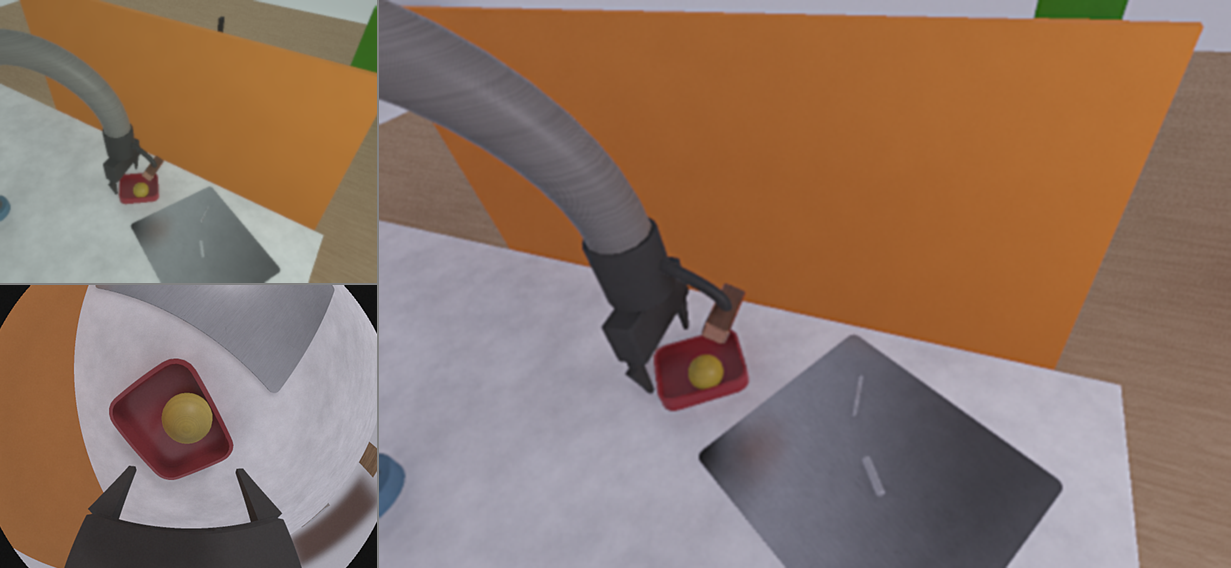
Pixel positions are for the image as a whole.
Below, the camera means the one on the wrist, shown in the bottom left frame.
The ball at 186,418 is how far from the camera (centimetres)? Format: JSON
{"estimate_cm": 9.0}
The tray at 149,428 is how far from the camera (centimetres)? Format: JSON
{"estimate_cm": 14.0}
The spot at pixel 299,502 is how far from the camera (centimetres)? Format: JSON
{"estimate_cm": 24.6}
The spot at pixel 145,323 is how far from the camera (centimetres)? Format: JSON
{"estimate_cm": 9.5}
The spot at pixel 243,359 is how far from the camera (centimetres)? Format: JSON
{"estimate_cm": 10.9}
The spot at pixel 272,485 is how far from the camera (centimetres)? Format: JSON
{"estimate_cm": 19.2}
